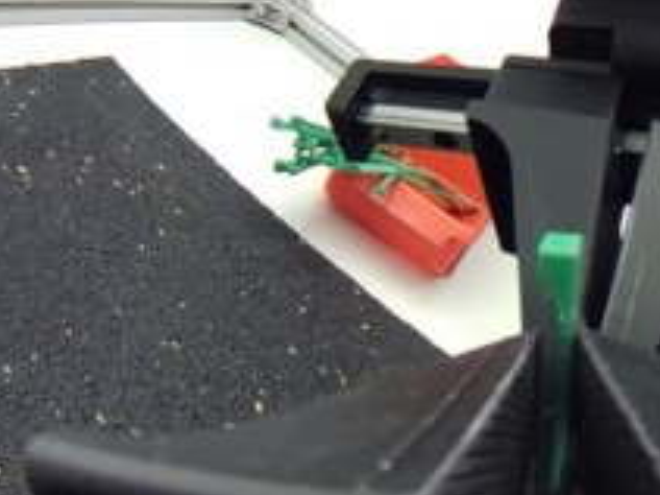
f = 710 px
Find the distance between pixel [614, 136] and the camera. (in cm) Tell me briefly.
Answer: Maybe 13.6 cm.
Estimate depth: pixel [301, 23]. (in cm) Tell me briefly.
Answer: That's 90.6 cm.
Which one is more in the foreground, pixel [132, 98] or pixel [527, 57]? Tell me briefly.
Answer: Pixel [527, 57], I think.
